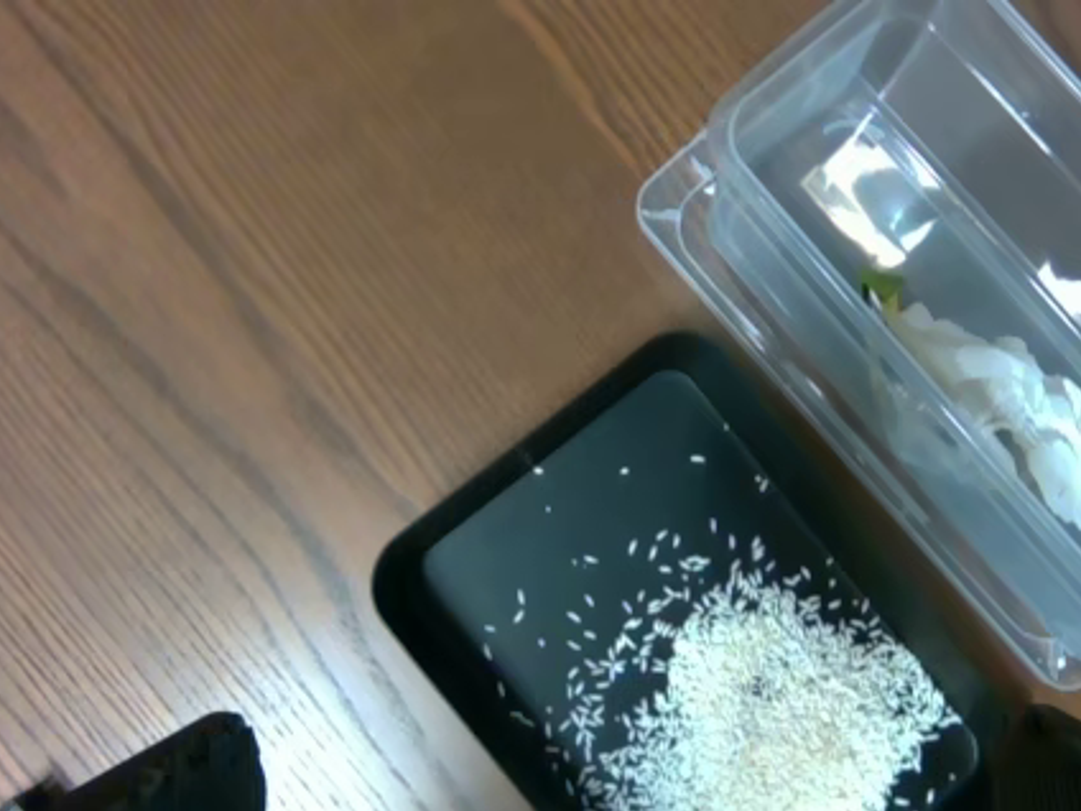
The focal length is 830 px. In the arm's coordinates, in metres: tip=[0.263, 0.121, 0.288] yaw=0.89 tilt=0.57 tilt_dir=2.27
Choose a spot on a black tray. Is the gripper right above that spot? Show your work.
Black tray: at (664, 455)
Going straight down, the gripper lands at: (543, 599)
Offset right in the image ≈ 0.057 m
Offset up in the image ≈ 0.069 m
Image right, in the arm's axes = (cos(yaw), sin(yaw)) = (cos(0.89), sin(0.89)) = (0.629, 0.777)
Image up, in the arm's axes = (-sin(yaw), cos(yaw)) = (-0.777, 0.629)
Move = offset right × image right + offset up × image up = 0.057 × (0.629, 0.777) + 0.069 × (-0.777, 0.629) = (-0.018, 0.088) m
New position = tip + move = (0.263, 0.121) + (-0.018, 0.088) = (0.245, 0.209) m
Length of the move = √((-0.018)² + 0.088²) = 0.090 m
Lined up (within 0.02 m)? 0.090 ≥ 0.02, so no
